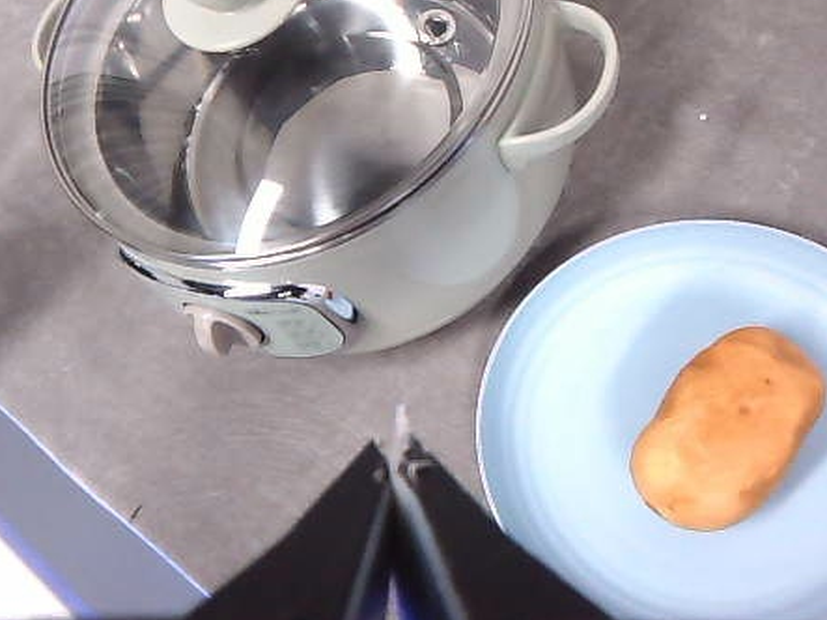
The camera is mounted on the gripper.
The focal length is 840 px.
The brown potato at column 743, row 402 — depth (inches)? ~13.4 inches
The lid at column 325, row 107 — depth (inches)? ~20.1 inches
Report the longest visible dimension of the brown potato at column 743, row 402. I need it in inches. ~3.6 inches
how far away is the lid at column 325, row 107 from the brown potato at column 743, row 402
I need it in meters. ~0.295 meters
